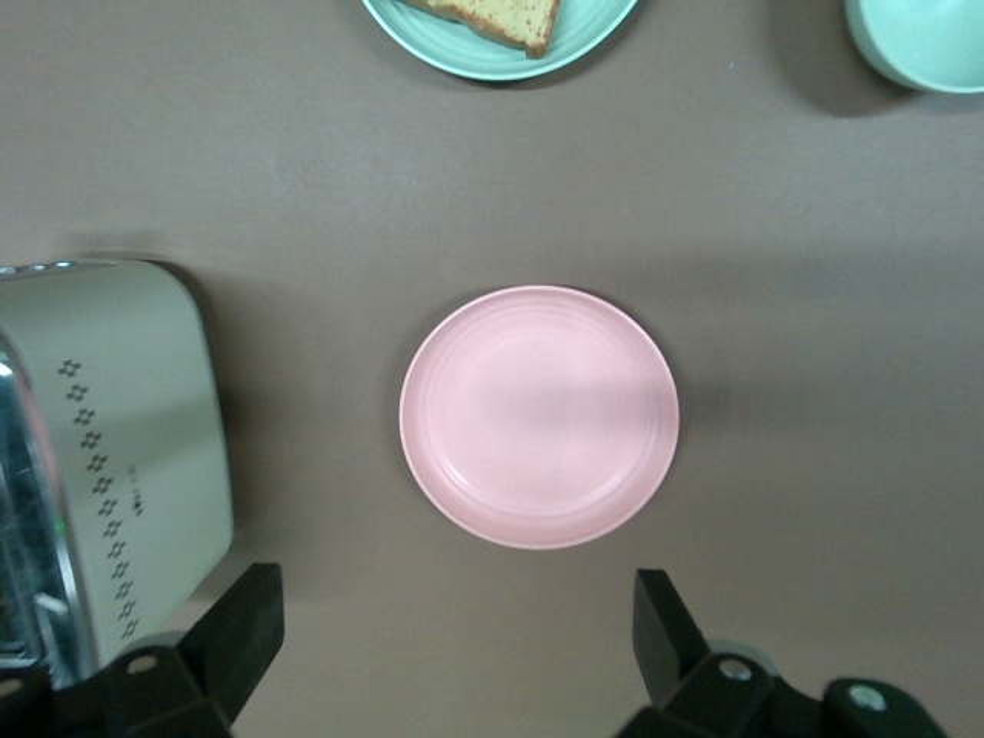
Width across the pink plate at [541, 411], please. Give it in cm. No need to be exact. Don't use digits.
twenty centimetres

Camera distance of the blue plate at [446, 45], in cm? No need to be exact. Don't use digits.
thirty-eight centimetres

